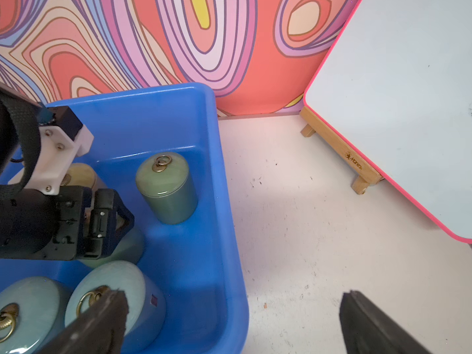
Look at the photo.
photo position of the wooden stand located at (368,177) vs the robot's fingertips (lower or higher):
higher
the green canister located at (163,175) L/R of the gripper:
left
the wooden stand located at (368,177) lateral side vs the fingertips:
right
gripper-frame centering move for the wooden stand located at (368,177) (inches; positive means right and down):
8.4, 3.0
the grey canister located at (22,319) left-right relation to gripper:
left
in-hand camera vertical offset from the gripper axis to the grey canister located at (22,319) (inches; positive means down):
5.0
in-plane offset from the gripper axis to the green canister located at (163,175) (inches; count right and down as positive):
-4.4, 2.2
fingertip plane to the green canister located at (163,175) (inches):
9.0
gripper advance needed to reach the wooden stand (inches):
10.5
